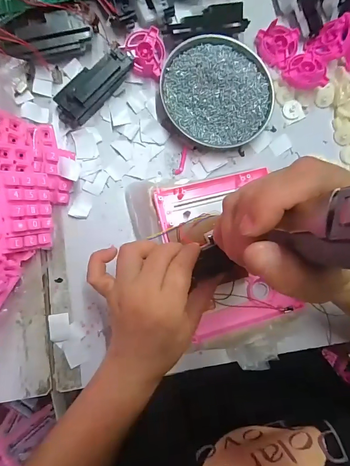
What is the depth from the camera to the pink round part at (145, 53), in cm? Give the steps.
Edge pixels: (152, 26), (152, 79)
Real span parallel to the image plane ≈ 6.3 cm
Apparent span = 79 - 26 = 53 px
Focal length ≈ 300 px
Distance = focal length * real span / apparent span = 300 * 6.3 / 53 = 35.7 cm
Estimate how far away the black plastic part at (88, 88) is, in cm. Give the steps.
Edge pixels: (61, 119), (129, 53)
Real span parallel to the image plane ≈ 10.6 cm
Apparent span = sqrt((129 - 61)^2 + (119 - 53)^2) = 95 px
Distance = focal length * real span / apparent span = 300 * 10.6 / 95 = 33.5 cm
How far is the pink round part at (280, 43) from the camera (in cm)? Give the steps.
Edge pixels: (260, 58), (297, 29)
Real span parallel to the image plane ≈ 6.0 cm
Apparent span = sqrt((297 - 260)^2 + (58 - 29)^2) = 47 px
Distance = focal length * real span / apparent span = 300 * 6.0 / 47 = 38.3 cm
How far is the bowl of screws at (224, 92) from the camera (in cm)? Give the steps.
Edge pixels: (217, 35), (217, 150)
Real span parallel to the image plane ≈ 13.9 cm
Apparent span = 150 - 35 = 115 px
Distance = focal length * real span / apparent span = 300 * 13.9 / 115 = 36.3 cm
